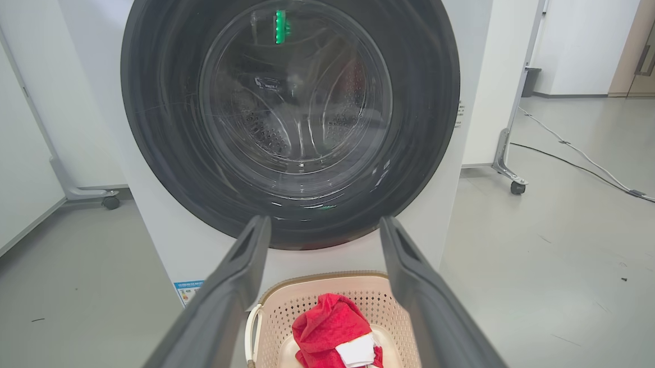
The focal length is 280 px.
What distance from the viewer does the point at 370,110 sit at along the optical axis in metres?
0.441

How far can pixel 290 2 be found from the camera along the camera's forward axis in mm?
361

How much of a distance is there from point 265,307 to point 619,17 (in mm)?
3813

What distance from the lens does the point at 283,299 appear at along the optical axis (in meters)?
0.504

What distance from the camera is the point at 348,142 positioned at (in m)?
0.472

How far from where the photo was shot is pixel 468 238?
0.839m

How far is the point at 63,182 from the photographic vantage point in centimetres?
106.1

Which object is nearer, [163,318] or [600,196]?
[163,318]

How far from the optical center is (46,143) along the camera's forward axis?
3.261 ft

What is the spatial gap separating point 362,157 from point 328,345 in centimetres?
30.7

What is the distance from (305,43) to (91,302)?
0.762 metres

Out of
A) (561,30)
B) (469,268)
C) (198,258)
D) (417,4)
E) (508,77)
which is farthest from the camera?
(561,30)

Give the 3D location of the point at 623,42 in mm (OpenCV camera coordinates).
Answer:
(2832, -1369, 2484)

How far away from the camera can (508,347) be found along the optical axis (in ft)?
1.686

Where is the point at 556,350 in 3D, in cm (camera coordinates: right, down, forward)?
(45.3, 32.9, 50.1)

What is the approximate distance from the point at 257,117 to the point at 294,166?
0.101 meters

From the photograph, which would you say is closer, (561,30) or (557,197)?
(557,197)

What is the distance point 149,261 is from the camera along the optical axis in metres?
0.764

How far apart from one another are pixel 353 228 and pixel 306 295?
0.172 meters

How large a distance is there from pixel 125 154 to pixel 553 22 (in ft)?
11.290

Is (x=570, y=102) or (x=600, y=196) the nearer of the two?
(x=600, y=196)

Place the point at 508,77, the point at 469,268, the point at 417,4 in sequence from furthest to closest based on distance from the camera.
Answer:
the point at 508,77, the point at 469,268, the point at 417,4

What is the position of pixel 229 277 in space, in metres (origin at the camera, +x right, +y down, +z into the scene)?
(-0.026, 0.025, 0.072)
